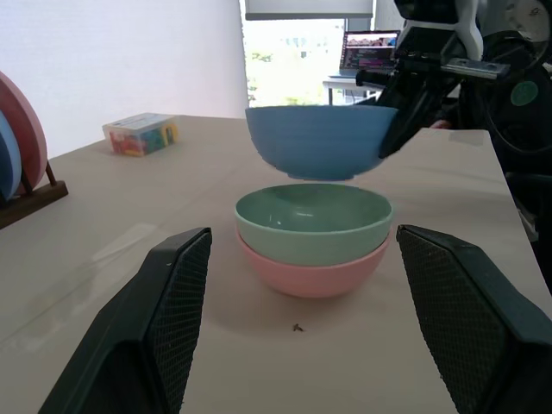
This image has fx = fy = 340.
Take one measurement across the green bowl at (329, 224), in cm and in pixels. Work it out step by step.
Physical size ≈ 11.1 cm
Opposite edges: (237, 224), (390, 224)
Size in pixels = 390 − 237 = 153 px
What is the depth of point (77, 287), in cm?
32.7
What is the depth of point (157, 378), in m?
0.061
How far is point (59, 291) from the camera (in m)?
0.324
